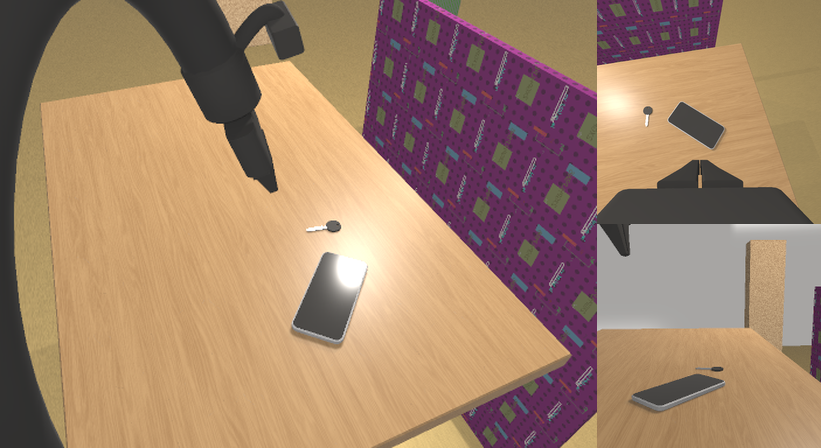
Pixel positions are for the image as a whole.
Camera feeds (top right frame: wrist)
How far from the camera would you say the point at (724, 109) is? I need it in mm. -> 391mm
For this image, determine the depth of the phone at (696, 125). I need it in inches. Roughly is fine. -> 14in
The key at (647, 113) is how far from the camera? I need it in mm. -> 366mm
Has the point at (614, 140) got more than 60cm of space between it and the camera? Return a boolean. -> False
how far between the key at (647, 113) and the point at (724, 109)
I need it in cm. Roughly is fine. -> 22cm
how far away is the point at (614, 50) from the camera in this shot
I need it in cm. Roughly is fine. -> 66cm
